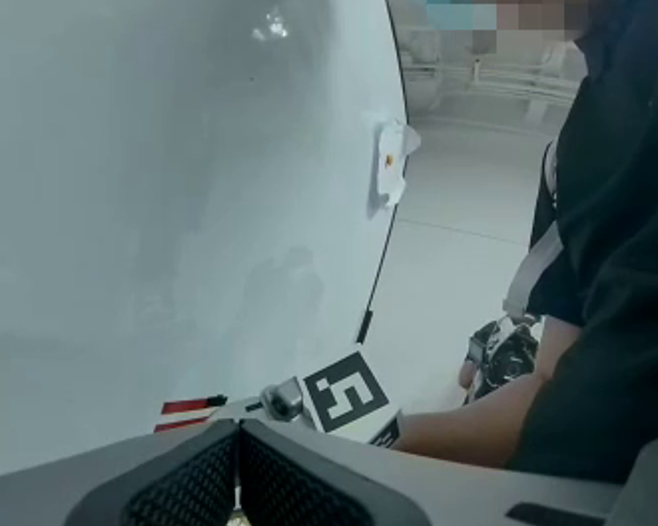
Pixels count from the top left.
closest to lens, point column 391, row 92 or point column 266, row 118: Point column 266, row 118
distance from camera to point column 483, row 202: 2270 millimeters
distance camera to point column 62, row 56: 86 millimeters
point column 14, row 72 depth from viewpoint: 68 millimeters
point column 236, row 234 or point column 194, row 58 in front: Point column 194, row 58
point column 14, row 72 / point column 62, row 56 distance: 25 millimeters
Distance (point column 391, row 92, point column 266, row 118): 526 millimeters
